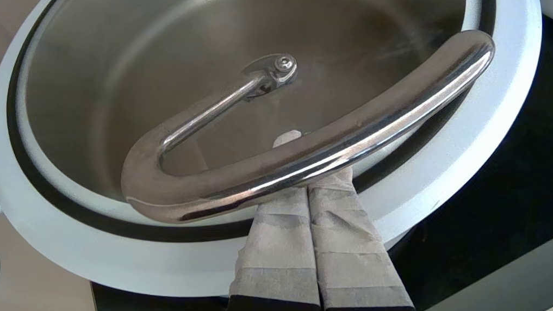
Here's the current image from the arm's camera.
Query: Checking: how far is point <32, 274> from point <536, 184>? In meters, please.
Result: 0.428 metres
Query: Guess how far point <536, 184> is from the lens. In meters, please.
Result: 0.279 metres
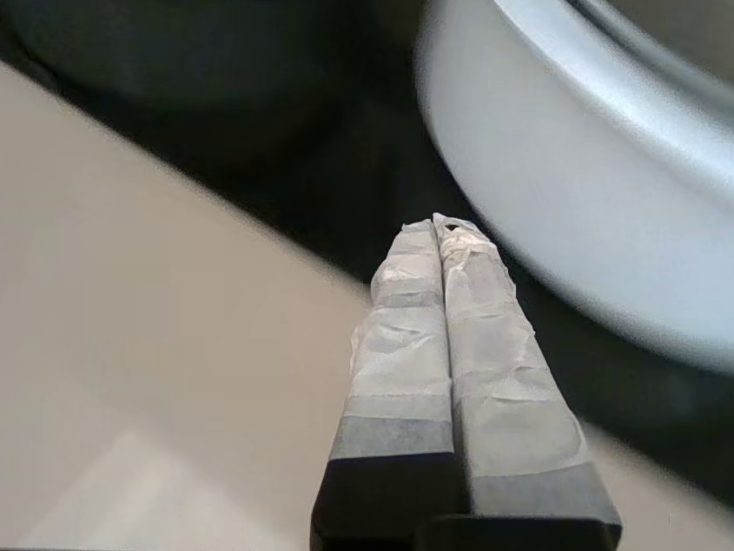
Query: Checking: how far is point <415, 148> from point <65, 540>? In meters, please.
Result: 0.233 metres
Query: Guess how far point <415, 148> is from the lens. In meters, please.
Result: 0.306 metres
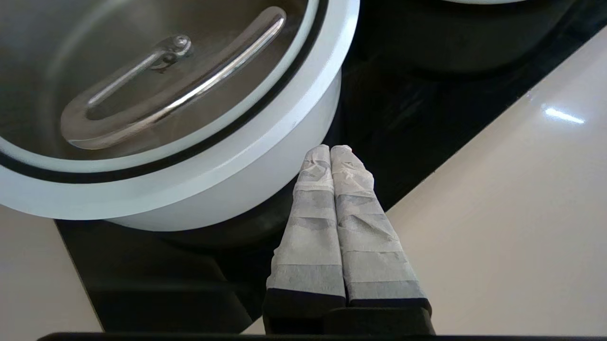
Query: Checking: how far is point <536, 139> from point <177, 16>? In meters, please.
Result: 0.412 metres
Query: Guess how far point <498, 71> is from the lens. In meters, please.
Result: 0.341 metres
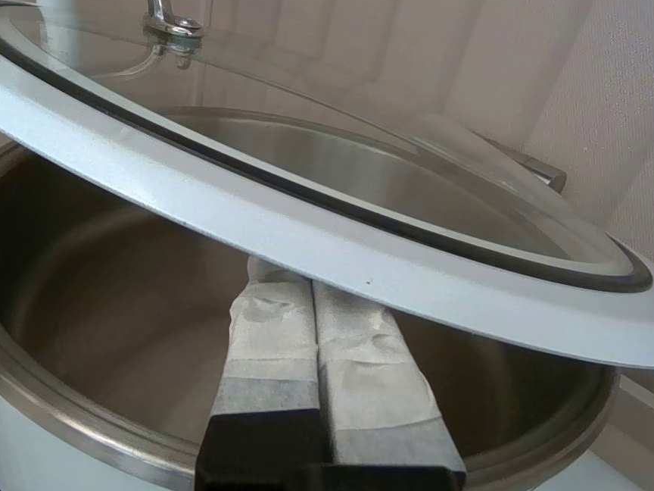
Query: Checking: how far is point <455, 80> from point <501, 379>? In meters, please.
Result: 0.270 metres
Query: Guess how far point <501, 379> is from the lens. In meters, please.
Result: 0.236 metres
